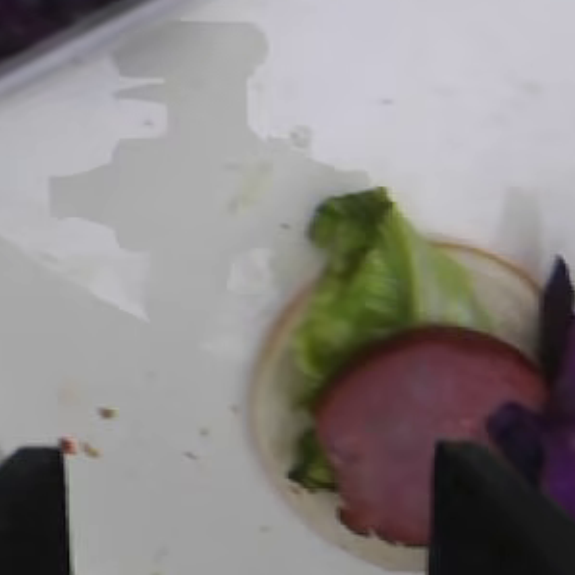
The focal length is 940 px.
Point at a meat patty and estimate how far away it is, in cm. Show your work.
Position in the image: (427, 387)
Edges: (341, 509), (487, 335)
Apparent span = sqrt((487 - 341)**2 + (509 - 335)**2) = 227 px
Actual span ~ 6.0 cm
Distance = focal length * actual span / apparent span = 940 * 6.0 / 227 = 24.8 cm
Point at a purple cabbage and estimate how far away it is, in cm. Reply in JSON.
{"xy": [574, 447], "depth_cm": 22.6}
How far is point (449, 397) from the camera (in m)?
0.233
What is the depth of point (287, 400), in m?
0.255
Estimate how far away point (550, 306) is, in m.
0.253
